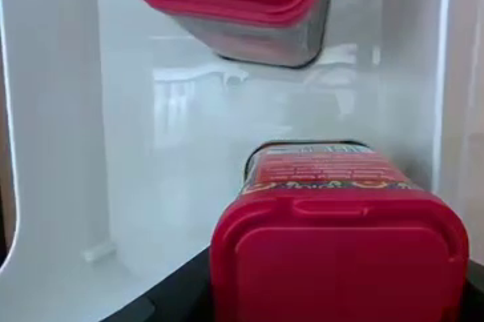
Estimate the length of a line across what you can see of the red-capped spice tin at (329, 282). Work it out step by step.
Physical size ≈ 4.5 cm
Endpoints: (212, 282), (464, 282)
Size in pixels = 464 − 212 = 252 px
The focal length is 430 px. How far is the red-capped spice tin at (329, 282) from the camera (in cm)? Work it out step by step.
Depth = focal length × physical size / size in pixels = 430 × 4.5 / 252 = 7.7 cm
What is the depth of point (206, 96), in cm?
20.0
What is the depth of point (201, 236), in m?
0.209
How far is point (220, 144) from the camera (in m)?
0.202
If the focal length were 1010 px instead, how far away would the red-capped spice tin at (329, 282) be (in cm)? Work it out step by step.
Depth = focal length × physical size / size in pixels = 1010 × 4.5 / 252 = 18.0 cm
